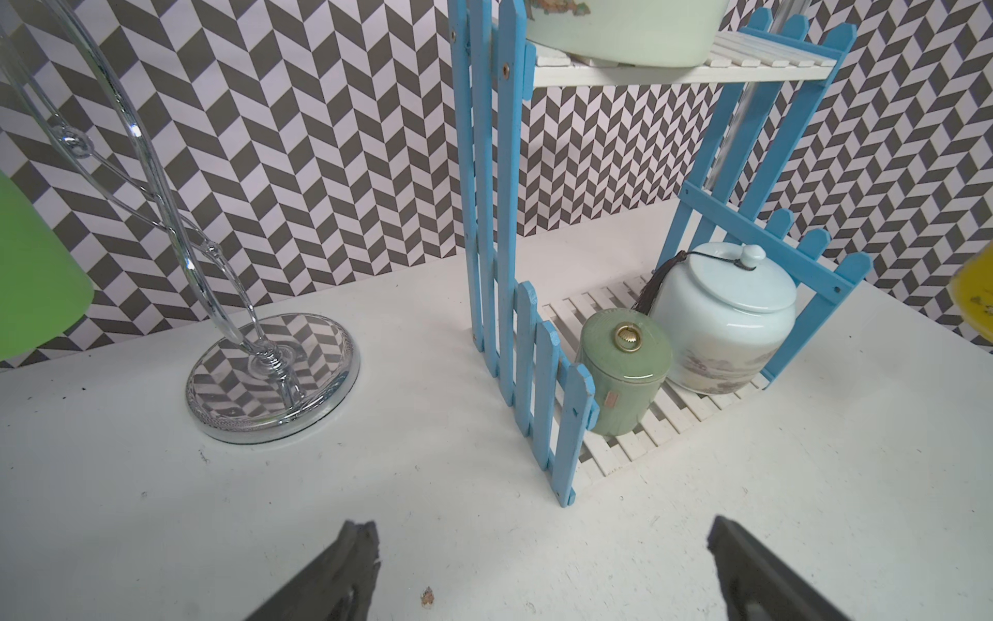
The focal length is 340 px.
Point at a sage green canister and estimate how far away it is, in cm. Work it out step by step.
Position in the image: (623, 377)
Endpoints: (612, 308), (639, 422)
Span in the image = √((639 - 612)² + (422 - 308)²) = 117 px
Real span ≈ 10.5 cm
Distance = focal length · real span / span in the image = 340 · 10.5 / 117 = 30.5 cm
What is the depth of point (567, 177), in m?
0.569
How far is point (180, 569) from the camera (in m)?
0.253
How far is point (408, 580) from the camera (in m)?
0.260
